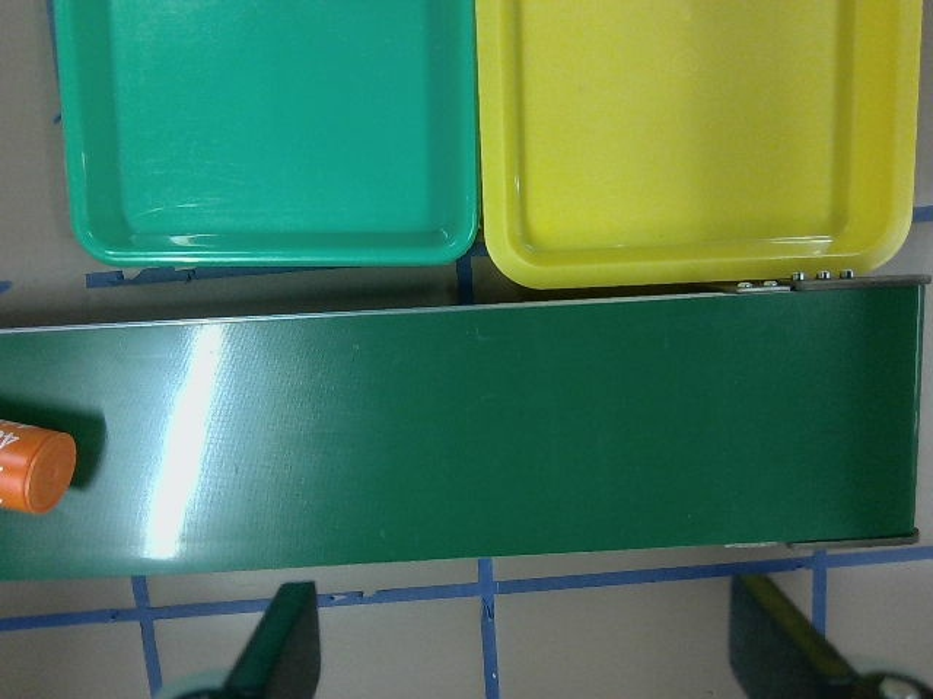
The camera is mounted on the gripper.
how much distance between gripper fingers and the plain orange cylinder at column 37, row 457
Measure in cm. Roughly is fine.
32 centimeters
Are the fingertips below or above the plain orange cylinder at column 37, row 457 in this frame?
below
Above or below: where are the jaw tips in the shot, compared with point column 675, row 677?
above
